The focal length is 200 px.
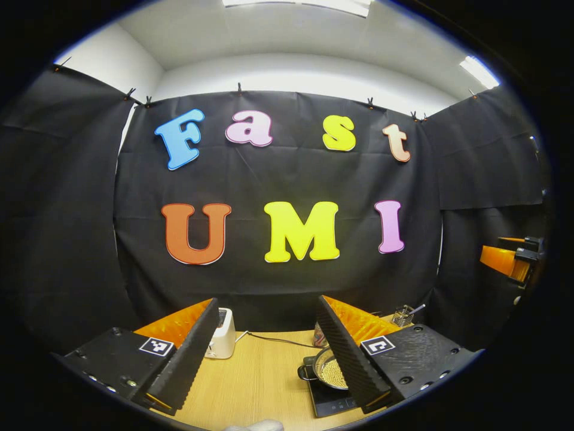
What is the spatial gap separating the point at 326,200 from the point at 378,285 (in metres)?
0.580

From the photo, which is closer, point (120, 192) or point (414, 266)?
point (120, 192)

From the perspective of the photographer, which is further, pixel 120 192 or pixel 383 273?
pixel 383 273

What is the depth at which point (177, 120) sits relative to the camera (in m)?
0.716

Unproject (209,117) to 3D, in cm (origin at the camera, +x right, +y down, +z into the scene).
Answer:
(-36.1, -54.3, 75.4)

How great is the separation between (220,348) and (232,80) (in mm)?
1468

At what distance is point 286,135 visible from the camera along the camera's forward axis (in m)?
0.815

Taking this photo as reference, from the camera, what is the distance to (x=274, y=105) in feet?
2.678

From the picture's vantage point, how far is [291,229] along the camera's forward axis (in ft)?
2.570

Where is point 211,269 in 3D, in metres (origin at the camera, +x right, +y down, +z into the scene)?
(-0.306, 0.251, 0.708)

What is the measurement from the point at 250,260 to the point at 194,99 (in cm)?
96.6

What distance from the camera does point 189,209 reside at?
708 millimetres

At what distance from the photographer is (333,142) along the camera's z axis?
867mm

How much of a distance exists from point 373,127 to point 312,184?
1.957 feet

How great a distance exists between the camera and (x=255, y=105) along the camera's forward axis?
79.9cm

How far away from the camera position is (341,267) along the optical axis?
81.7 centimetres

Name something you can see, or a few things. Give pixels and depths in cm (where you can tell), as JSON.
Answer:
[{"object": "white toaster", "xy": [222, 342], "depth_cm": 43.2}, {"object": "cooktop", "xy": [330, 404]}, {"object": "utensil holder", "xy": [405, 314]}, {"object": "wooden table", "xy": [261, 377]}]
